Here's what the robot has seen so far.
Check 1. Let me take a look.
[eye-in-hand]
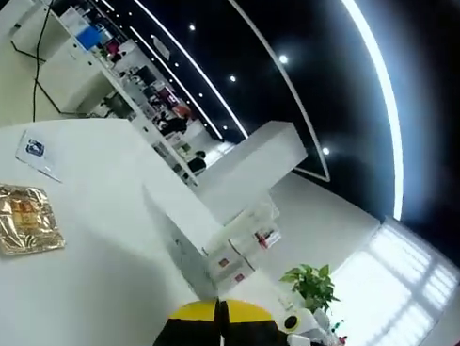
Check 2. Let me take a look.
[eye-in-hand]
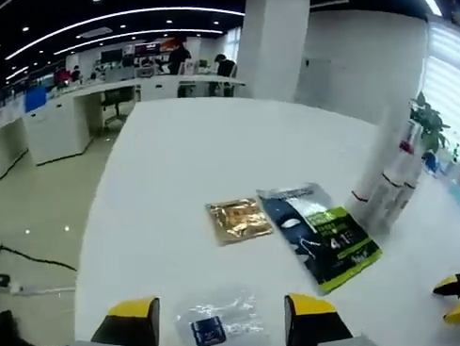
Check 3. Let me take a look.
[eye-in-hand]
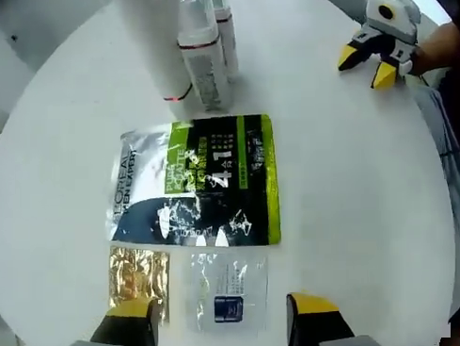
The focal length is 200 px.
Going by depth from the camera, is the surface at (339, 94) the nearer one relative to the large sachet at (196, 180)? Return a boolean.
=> false
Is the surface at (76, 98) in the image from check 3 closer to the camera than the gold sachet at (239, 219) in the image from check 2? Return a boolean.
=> false
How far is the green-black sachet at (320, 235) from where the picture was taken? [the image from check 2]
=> 0.7 feet
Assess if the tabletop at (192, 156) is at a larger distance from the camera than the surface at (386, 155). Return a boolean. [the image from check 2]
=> true
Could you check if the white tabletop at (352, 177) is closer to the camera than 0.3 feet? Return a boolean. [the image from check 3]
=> false
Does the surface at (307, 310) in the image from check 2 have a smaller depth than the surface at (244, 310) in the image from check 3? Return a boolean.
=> true
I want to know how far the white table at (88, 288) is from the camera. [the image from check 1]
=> 0.3 feet
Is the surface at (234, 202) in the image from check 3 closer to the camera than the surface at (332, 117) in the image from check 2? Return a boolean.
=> true
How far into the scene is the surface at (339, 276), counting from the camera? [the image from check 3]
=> 0.4 feet
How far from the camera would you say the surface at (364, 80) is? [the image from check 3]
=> 0.7 feet
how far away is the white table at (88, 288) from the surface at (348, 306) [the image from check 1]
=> 8.8 feet
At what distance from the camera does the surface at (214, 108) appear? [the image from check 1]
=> 17.1 feet
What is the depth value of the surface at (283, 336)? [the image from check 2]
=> 0.4 feet
